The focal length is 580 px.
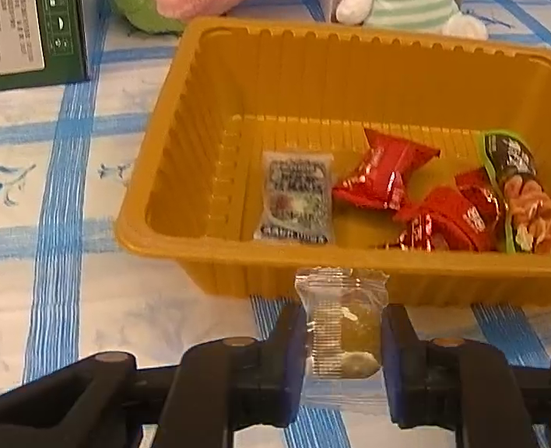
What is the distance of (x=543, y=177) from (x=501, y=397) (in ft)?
1.085

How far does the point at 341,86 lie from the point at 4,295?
26.1cm

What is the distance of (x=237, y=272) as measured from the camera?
27.5 cm

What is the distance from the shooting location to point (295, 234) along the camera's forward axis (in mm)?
306

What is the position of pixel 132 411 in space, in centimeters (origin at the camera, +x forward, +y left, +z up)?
(9.3, 2.5, -3.2)

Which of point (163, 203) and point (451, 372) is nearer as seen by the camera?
point (451, 372)

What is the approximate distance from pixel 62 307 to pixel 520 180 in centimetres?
26.8

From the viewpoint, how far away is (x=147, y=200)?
0.260m

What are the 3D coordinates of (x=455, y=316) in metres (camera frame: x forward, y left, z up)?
(0.300, -0.096, -0.051)

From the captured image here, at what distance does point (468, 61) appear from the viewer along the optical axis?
384 mm

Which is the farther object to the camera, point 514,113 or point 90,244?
point 514,113

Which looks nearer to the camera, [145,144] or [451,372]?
[451,372]

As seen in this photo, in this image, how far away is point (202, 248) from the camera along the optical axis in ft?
0.795

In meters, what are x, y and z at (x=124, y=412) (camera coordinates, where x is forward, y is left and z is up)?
(0.090, 0.025, -0.031)

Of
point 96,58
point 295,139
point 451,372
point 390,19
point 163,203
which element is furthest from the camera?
point 96,58

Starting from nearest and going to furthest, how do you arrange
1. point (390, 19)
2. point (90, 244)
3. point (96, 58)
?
point (90, 244) → point (390, 19) → point (96, 58)

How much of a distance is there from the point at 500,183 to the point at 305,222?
12.3cm

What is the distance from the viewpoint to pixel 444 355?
9.8 cm

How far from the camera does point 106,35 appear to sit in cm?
51.7

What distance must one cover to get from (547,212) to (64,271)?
274 mm

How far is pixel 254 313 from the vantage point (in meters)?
0.299

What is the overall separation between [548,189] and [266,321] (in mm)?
212

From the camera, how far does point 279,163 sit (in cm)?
34.6
